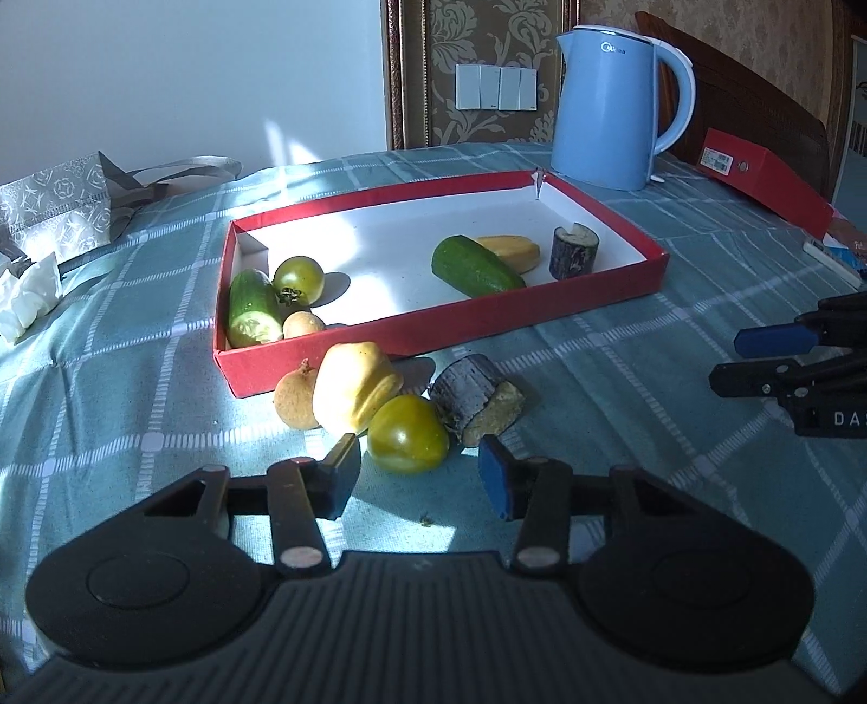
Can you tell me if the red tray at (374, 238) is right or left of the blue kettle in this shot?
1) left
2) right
1)
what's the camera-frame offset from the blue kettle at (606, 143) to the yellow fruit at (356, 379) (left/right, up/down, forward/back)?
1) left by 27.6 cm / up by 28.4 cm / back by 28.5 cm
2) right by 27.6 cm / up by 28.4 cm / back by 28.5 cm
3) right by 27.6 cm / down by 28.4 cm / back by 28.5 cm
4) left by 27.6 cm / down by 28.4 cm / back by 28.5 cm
4)
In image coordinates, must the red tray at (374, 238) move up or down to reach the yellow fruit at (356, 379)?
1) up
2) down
2)
